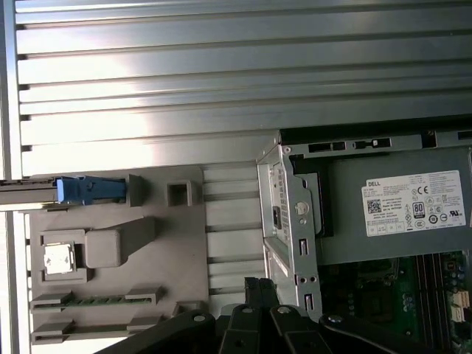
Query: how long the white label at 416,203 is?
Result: Around 7.7 centimeters, longest side.
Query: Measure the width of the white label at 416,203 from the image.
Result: Somewhere near 4.2 centimeters.
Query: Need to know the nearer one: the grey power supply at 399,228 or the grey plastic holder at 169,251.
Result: I'd say the grey power supply.
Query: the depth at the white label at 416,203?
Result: About 21.9 centimeters.
